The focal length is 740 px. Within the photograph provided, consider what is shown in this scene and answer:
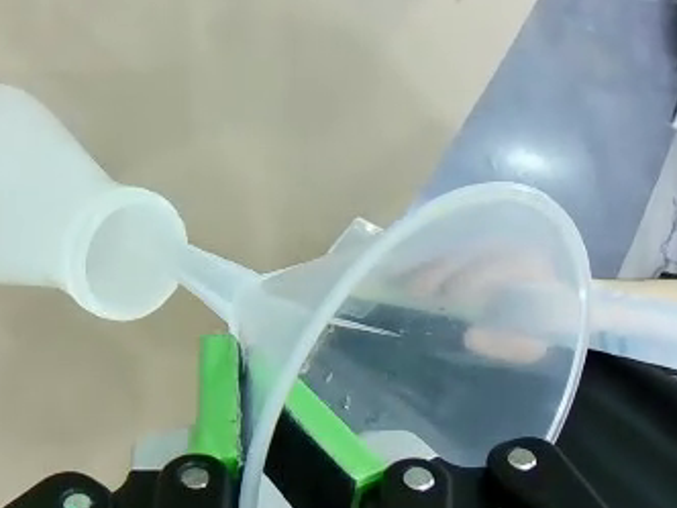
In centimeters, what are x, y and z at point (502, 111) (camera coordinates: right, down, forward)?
(55.1, -46.2, 238.8)

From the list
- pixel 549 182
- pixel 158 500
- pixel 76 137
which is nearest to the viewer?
pixel 158 500

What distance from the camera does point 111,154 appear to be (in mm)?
417

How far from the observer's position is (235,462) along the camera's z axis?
4.44 inches

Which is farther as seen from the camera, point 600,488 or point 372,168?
point 372,168

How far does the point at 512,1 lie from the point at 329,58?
0.897ft

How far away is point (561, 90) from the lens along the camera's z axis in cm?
269.4

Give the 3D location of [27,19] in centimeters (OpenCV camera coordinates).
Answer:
(-16.5, -12.6, 35.8)

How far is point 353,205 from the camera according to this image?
588 mm

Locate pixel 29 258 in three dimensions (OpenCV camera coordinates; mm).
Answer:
(-113, 3, 257)

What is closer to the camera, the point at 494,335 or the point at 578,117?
the point at 494,335

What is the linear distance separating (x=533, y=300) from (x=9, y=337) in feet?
1.063

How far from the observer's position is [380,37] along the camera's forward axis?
566 millimetres

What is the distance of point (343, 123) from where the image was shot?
559 mm

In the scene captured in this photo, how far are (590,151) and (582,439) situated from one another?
2715mm

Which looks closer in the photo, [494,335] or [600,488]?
[494,335]

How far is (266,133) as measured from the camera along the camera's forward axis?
503 millimetres

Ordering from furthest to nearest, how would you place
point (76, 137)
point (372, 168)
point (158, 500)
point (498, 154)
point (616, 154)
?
point (616, 154), point (498, 154), point (372, 168), point (76, 137), point (158, 500)

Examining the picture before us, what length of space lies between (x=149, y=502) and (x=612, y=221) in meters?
3.555

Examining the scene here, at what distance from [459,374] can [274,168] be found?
0.351 metres

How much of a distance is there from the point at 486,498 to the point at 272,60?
42.2 cm

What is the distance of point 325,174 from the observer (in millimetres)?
556

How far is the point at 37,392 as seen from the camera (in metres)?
0.417
